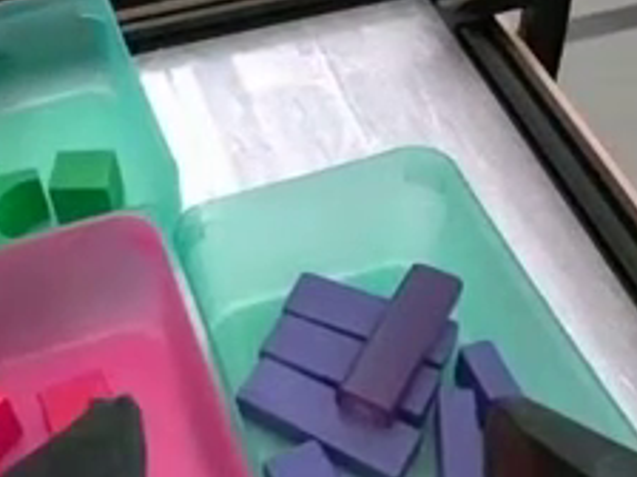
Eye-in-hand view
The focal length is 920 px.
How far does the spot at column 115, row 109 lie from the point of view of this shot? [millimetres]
537 mm.

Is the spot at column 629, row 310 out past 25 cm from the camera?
Yes.

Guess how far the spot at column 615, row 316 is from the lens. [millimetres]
443 mm.

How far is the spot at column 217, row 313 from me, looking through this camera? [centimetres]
44.0 cm.

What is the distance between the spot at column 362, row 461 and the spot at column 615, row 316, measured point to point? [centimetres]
14.8 cm.

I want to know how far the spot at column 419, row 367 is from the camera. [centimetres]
39.1 cm.

